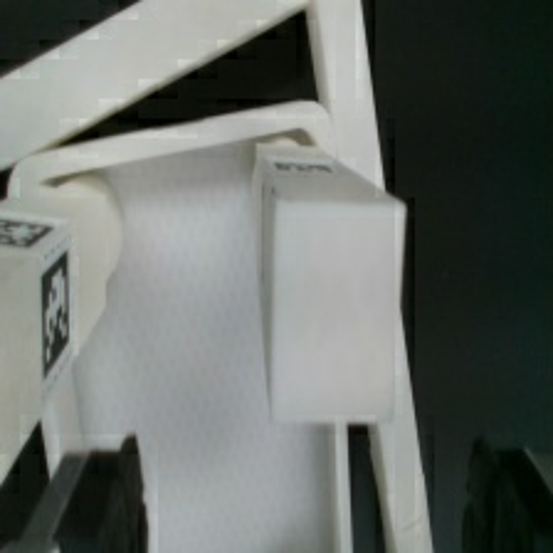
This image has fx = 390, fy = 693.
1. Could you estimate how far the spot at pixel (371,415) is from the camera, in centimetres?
10.0 cm
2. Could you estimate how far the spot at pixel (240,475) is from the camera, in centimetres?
23.7 cm
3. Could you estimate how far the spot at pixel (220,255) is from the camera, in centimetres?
21.8 cm
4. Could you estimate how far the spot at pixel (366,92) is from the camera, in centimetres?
18.9 cm
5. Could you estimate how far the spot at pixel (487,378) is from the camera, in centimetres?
24.7 cm
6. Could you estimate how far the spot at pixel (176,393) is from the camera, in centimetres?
22.6 cm
